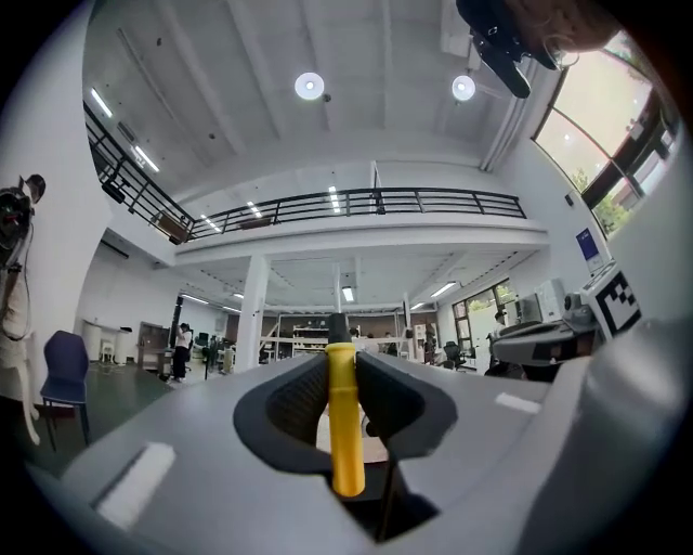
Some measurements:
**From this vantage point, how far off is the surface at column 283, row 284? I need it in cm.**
418.9 cm.

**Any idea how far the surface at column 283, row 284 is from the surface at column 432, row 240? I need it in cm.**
360.9 cm.

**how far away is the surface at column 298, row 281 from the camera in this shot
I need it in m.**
4.170 m.

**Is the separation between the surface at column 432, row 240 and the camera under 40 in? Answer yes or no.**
No.

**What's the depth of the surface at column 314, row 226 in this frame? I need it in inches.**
90.4 in.

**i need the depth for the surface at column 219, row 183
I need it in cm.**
382.5 cm.

